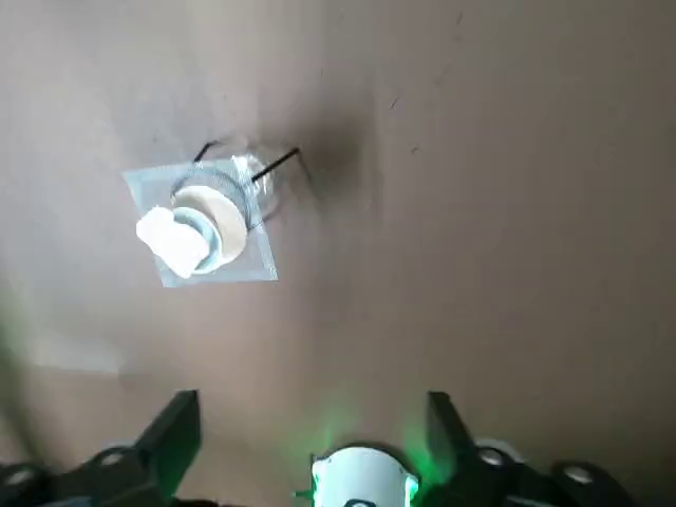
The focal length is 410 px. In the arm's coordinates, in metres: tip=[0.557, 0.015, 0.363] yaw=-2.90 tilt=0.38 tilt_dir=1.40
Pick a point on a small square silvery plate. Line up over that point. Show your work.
Small square silvery plate: pixel (248, 265)
Where the gripper would land: (380, 165)
Error right in the image ~ -0.121 m
Error up in the image ~ -0.074 m
Image right, in the arm's axes = (cos(yaw), sin(yaw)) = (cos(-2.90), sin(-2.90)) = (-0.971, -0.239)
Image up, in the arm's axes = (-sin(yaw), cos(yaw)) = (0.239, -0.971)
Move = error right * image right + error up * image up = -0.121 * (-0.971, -0.239) + (-0.074) * (0.239, -0.971) = (0.100, 0.101) m
Target = tip + move = (0.557, 0.015) + (0.100, 0.101) = (0.657, 0.116) m
Length of the move = sqrt(0.100**2 + 0.101**2) = 0.142 m
Lined up already (within 0.02 m)? 0.142 >= 0.02, so no
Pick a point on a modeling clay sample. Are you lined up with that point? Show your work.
Modeling clay sample: pixel (170, 238)
Where the gripper would land: (380, 165)
Error right in the image ~ -0.190 m
Error up in the image ~ -0.042 m
Image right, in the arm's axes = (cos(yaw), sin(yaw)) = (cos(-2.90), sin(-2.90)) = (-0.971, -0.239)
Image up, in the arm's axes = (-sin(yaw), cos(yaw)) = (0.239, -0.971)
Move = error right * image right + error up * image up = -0.190 * (-0.971, -0.239) + (-0.042) * (0.239, -0.971) = (0.174, 0.086) m
Target = tip + move = (0.557, 0.015) + (0.174, 0.086) = (0.731, 0.101) m
Length of the move = sqrt(0.174**2 + 0.086**2) = 0.194 m
Lined up (within 0.02 m)? 0.194 >= 0.02, so no
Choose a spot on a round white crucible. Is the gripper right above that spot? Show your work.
Round white crucible: pixel (217, 217)
Where the gripper would land: (380, 165)
Error right in the image ~ -0.142 m
Error up in the image ~ -0.019 m
Image right, in the arm's axes = (cos(yaw), sin(yaw)) = (cos(-2.90), sin(-2.90)) = (-0.971, -0.239)
Image up, in the arm's axes = (-sin(yaw), cos(yaw)) = (0.239, -0.971)
Move = error right * image right + error up * image up = -0.142 * (-0.971, -0.239) + (-0.019) * (0.239, -0.971) = (0.133, 0.052) m
Target = tip + move = (0.557, 0.015) + (0.133, 0.052) = (0.690, 0.067) m
Length of the move = sqrt(0.133**2 + 0.052**2) = 0.143 m
Lined up (within 0.02 m)? 0.143 >= 0.02, so no
